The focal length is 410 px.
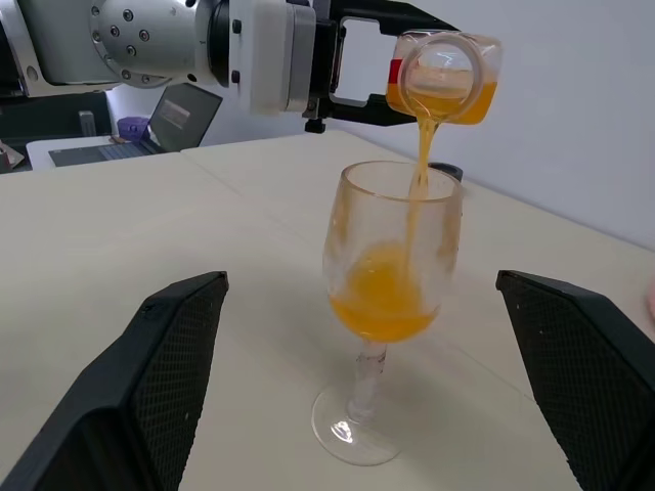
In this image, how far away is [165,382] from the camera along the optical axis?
6.7 centimetres

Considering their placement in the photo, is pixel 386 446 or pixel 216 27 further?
pixel 386 446

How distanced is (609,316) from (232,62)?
0.610ft

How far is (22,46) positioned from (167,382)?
0.219 m

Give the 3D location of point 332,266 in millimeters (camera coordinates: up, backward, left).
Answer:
(-10, -203, -5)

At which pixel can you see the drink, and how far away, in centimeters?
(419, 169), 19.7 centimeters

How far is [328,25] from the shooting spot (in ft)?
0.606

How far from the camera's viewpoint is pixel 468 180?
0.740 metres

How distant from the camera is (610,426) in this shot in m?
0.064

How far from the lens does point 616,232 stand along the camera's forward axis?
1.963ft

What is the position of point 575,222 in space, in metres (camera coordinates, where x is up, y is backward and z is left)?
(0.037, -0.635, -0.404)

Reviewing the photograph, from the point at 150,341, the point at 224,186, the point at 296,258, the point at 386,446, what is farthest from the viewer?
the point at 224,186

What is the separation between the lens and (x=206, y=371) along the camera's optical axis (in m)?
0.088

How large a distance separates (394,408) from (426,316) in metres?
0.120

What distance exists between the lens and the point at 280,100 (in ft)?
0.627

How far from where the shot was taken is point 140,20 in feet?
0.656

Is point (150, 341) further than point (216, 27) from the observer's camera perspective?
No

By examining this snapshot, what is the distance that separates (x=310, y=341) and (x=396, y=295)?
16.2 centimetres
